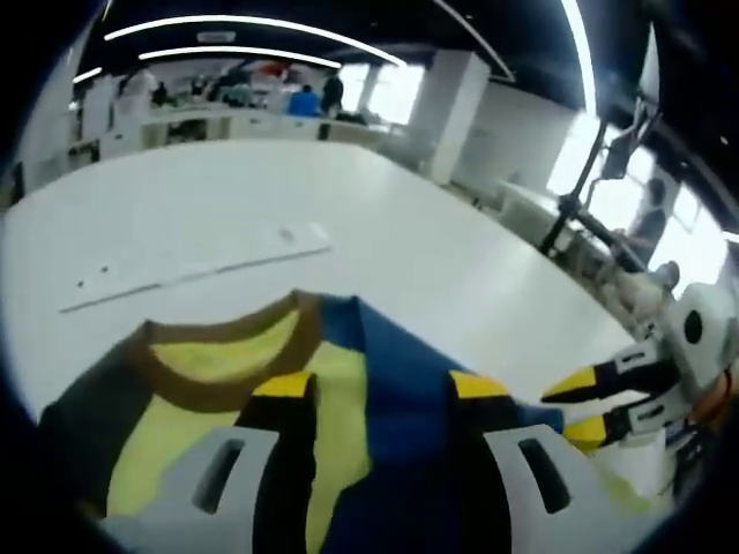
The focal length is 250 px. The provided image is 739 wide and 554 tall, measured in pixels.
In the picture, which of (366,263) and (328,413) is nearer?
(328,413)

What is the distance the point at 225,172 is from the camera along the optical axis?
33.8 centimetres

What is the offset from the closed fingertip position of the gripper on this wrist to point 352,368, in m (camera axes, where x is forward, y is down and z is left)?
(0.014, 0.008, 0.013)

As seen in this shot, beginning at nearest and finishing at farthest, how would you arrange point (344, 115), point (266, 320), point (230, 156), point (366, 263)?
point (266, 320), point (366, 263), point (230, 156), point (344, 115)

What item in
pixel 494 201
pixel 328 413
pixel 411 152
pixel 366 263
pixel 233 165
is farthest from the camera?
pixel 494 201

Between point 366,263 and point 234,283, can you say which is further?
point 366,263

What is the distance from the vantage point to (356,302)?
0.605 feet

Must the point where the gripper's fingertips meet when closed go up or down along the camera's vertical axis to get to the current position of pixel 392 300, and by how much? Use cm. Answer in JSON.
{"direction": "up", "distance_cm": 2.6}

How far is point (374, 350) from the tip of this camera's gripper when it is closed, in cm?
2.6

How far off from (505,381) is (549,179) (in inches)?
180.37

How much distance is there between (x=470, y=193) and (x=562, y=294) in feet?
14.124

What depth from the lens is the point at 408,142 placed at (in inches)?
99.60

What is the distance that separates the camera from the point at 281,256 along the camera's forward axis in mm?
211

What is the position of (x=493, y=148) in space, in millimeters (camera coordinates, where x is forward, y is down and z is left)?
(3866, -2329, -2178)

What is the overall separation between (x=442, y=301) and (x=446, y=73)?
475.3cm

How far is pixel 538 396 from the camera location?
157 millimetres

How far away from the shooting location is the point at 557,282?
0.373 metres

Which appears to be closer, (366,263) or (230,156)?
(366,263)

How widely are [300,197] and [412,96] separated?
497.5 cm

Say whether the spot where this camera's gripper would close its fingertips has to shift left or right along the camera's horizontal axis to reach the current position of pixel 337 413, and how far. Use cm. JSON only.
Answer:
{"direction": "left", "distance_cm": 1.9}

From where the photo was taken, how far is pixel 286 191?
330mm

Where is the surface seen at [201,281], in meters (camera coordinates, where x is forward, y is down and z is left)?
(0.158, 0.008, 0.140)

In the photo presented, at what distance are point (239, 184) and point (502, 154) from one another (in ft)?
15.606

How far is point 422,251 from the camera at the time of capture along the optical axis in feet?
0.974

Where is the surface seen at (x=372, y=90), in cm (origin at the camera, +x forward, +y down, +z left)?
(445.3, -407.7, 13.9)

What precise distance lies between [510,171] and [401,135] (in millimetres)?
2500

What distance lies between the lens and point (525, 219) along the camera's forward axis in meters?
1.898
